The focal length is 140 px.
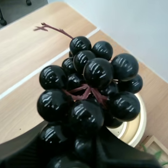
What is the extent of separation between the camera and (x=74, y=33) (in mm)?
448

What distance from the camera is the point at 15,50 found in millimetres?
426

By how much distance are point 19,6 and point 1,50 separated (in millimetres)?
1402

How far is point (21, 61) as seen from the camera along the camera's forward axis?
0.408 m

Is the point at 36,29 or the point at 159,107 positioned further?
the point at 36,29

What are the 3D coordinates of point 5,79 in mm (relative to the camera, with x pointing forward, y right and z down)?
(383, -216, -13)

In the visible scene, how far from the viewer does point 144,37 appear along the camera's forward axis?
0.331 meters

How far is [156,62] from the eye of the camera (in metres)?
0.350

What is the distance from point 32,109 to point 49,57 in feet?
0.531

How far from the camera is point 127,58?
0.099 m

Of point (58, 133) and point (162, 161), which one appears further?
point (162, 161)

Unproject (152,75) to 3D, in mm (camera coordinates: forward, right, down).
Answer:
(369, 191, -24)

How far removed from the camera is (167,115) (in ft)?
1.052

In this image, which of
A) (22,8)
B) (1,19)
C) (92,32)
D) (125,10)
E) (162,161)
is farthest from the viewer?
(22,8)

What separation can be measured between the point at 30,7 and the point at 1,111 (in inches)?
59.58

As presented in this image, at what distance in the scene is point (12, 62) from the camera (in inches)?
16.03

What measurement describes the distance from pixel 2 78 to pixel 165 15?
42.2 centimetres
